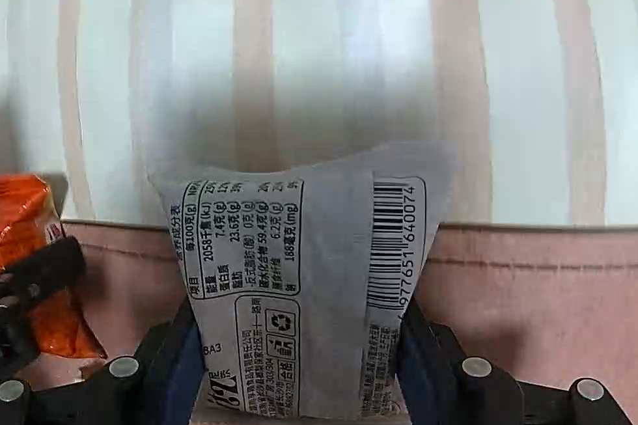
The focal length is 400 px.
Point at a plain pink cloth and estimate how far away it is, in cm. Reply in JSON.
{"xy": [594, 317], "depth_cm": 8.8}
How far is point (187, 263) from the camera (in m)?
0.100
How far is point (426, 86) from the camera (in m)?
0.098
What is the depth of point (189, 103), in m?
0.115
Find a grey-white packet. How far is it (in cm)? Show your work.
Pixel: (301, 284)
Edge pixels: (178, 264), (416, 287)
Apparent size = sqrt((416 - 178)^2 + (287 - 264)^2) = 239 px
Actual size: about 6.0 cm
Distance from the camera = focal length * actual size / apparent size = 400 * 6.0 / 239 = 10.0 cm
